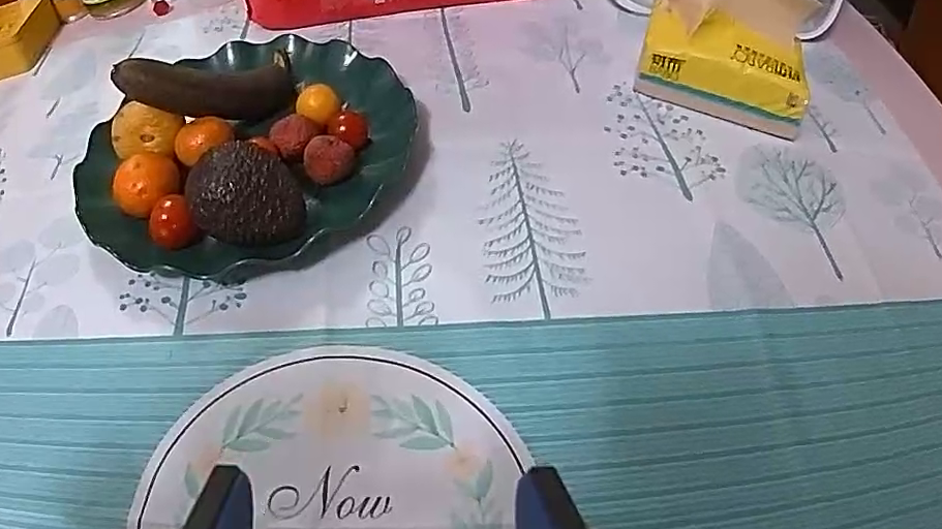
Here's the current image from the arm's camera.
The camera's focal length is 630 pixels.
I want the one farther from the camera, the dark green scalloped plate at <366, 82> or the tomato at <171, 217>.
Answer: the dark green scalloped plate
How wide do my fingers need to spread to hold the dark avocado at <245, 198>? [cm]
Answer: approx. 6.1 centimeters
